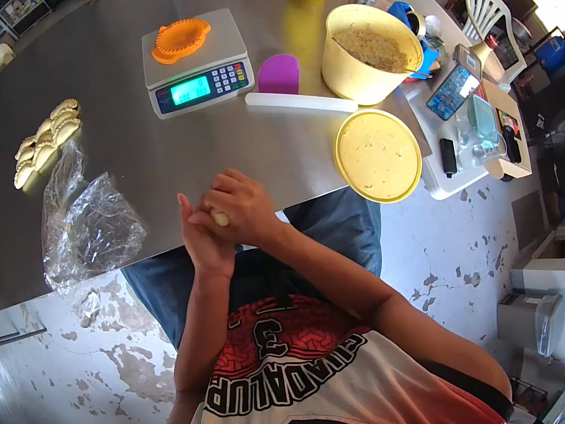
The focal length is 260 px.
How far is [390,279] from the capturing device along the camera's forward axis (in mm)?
1340

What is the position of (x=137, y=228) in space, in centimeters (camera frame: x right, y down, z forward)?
(-27.5, 3.2, 42.8)

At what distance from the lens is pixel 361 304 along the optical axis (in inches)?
15.02

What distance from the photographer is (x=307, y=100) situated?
0.481 meters

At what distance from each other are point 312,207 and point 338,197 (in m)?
0.067

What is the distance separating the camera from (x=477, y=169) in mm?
564

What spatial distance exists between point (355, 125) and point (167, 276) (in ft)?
1.661

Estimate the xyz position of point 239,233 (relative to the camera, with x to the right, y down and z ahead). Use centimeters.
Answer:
(-5.7, 2.9, 33.5)

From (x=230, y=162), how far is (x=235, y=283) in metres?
1.167

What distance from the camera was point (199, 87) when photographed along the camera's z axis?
458mm

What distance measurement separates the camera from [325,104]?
19.15 inches

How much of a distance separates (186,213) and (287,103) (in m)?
0.302

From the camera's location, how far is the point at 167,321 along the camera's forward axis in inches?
18.56

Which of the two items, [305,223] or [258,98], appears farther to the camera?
[305,223]

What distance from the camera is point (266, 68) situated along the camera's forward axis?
48.0cm

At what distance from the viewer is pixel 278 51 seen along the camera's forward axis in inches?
23.00

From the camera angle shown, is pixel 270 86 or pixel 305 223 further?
pixel 305 223

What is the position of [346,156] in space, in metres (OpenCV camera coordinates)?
(0.124, -0.107, 0.479)

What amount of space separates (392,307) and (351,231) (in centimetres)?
19.0

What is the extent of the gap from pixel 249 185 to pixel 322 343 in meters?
0.264

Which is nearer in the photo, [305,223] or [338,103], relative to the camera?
[338,103]
